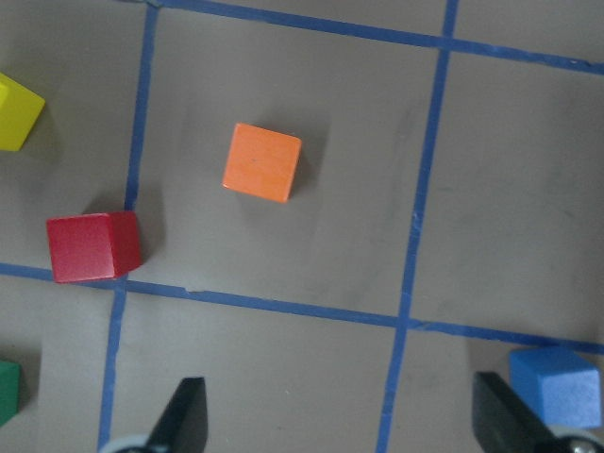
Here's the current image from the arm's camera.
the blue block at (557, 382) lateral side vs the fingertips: right
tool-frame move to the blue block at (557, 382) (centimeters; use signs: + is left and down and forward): (-18, +8, +17)
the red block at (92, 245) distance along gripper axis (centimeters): 17
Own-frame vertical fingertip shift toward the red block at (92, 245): up
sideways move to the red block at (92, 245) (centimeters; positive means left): +17
